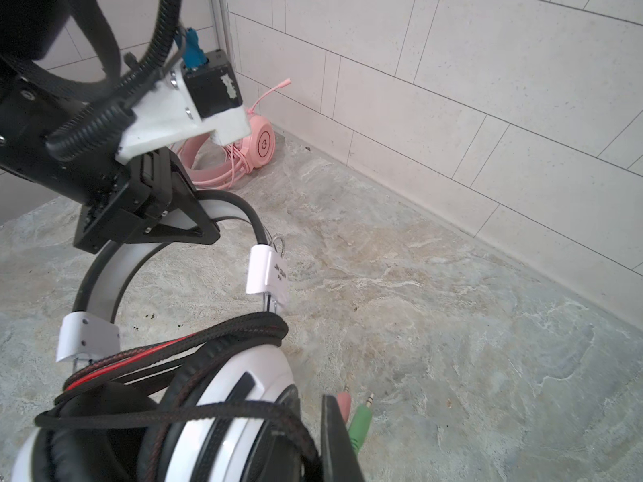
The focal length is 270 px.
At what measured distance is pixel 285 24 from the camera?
60.9cm

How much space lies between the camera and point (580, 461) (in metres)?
0.346

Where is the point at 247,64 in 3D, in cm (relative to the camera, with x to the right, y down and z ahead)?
(-19.7, -43.0, 73.5)

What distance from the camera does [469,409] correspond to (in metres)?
0.370

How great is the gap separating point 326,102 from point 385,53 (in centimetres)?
17.1

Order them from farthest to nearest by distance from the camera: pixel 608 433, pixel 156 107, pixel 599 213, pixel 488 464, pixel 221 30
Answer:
pixel 221 30 > pixel 599 213 > pixel 608 433 > pixel 488 464 > pixel 156 107

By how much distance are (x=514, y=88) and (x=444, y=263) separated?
0.907 feet

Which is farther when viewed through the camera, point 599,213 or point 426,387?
point 599,213

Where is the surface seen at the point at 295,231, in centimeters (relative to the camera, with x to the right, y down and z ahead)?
(-5.4, -1.5, 53.4)

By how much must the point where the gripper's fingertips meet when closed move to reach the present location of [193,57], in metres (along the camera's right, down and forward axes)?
(-0.072, -0.159, 0.075)

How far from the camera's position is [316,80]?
638mm

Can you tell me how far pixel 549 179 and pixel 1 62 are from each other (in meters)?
0.628

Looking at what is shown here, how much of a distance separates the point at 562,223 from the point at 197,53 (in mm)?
589

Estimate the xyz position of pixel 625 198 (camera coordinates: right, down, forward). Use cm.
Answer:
(44.5, -5.7, 42.2)

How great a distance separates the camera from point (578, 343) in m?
0.449

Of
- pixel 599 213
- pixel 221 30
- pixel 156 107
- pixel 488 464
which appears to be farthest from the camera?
pixel 221 30

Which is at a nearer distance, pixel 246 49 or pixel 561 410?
pixel 561 410

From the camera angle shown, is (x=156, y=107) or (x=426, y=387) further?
(x=426, y=387)

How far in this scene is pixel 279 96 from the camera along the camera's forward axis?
2.387 ft

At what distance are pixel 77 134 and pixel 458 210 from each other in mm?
611

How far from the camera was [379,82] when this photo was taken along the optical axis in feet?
1.811

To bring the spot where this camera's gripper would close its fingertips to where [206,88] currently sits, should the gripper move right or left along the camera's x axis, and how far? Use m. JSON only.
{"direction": "left", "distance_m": 0.068}

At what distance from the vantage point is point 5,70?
0.142 m

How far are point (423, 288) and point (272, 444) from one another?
0.454m

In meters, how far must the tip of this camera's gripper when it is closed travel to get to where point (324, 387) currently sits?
0.309

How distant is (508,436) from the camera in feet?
1.164

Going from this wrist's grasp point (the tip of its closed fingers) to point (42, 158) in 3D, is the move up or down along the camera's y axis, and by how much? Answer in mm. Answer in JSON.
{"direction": "up", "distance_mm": 102}
